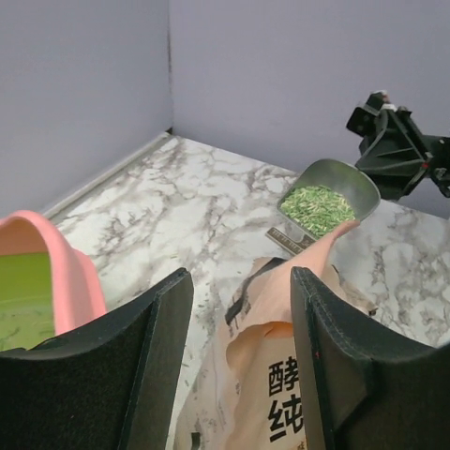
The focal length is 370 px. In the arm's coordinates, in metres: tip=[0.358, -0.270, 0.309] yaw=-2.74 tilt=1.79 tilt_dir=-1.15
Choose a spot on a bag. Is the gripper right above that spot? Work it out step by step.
Bag: pixel (243, 400)
Where the gripper would land: (228, 400)
Error right in the image ≈ 0.008 m
Error up in the image ≈ -0.001 m
Image right, in the arm's axes = (cos(yaw), sin(yaw)) = (cos(-2.74), sin(-2.74)) = (-0.920, -0.391)
Image up, in the arm's axes = (-sin(yaw), cos(yaw)) = (0.391, -0.920)
Move = error right × image right + error up × image up = 0.008 × (-0.920, -0.391) + (-0.001) × (0.391, -0.920) = (-0.008, -0.002) m
Target = tip + move = (0.358, -0.270) + (-0.008, -0.002) = (0.350, -0.272) m
Length of the move = √((-0.008)² + (-0.002)²) = 0.008 m
Lined up (within 0.02 m)? 0.008 < 0.02, so yes
